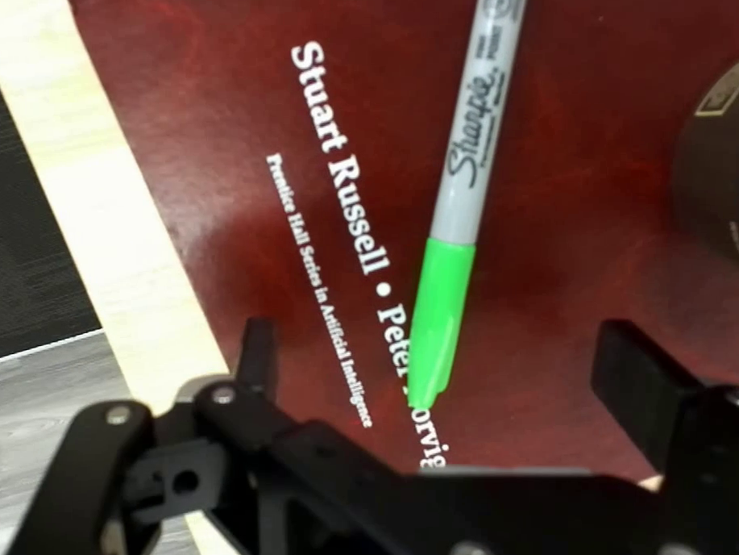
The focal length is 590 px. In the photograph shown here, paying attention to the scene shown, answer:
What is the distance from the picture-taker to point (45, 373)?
117.0cm

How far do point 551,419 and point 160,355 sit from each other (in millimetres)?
138

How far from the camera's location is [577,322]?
0.612 feet

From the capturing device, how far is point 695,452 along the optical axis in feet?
0.32

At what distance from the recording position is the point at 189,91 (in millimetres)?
153

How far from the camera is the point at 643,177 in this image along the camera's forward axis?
17.4 cm

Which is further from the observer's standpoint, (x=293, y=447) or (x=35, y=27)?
(x=35, y=27)

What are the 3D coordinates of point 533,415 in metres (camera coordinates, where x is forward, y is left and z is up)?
(0.195, -0.052, -0.045)

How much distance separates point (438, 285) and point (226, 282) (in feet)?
0.20

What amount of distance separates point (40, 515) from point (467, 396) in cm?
13.5

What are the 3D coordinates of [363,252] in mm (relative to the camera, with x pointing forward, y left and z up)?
(172, 2, 7)

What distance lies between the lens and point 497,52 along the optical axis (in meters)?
0.15

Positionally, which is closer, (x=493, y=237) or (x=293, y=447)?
(x=293, y=447)

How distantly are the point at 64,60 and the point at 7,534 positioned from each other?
4.797 feet

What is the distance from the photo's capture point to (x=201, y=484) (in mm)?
113

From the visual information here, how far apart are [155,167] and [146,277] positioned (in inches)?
2.33

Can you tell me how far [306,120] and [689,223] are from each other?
4.33 inches

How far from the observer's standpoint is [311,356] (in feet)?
0.59

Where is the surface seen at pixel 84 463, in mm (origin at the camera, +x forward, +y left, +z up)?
(91, 45, -29)

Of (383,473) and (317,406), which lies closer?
(383,473)

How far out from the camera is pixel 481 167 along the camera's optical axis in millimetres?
158

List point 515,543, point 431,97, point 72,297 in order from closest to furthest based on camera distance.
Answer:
point 515,543 → point 431,97 → point 72,297

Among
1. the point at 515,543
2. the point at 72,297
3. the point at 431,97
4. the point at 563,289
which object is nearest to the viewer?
the point at 515,543
